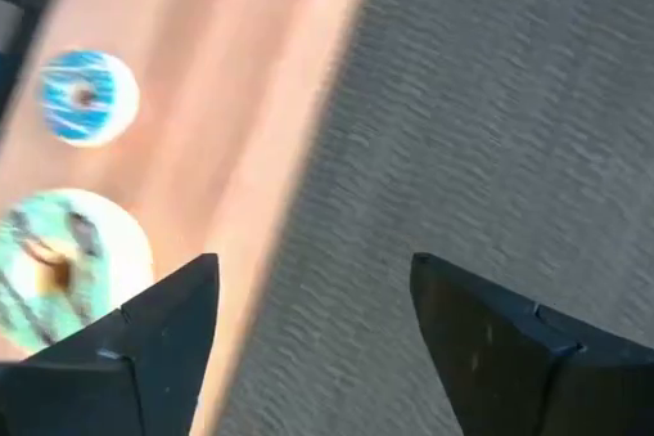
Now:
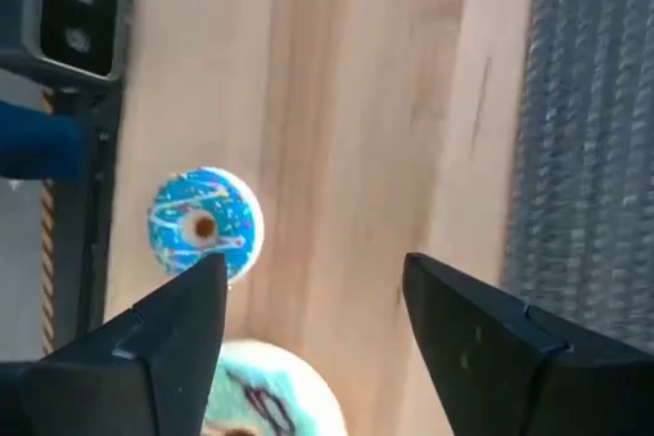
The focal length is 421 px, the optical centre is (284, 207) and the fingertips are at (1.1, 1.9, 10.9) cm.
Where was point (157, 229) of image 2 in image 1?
[47, 87]
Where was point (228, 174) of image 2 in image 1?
[113, 60]
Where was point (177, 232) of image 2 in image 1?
[63, 93]
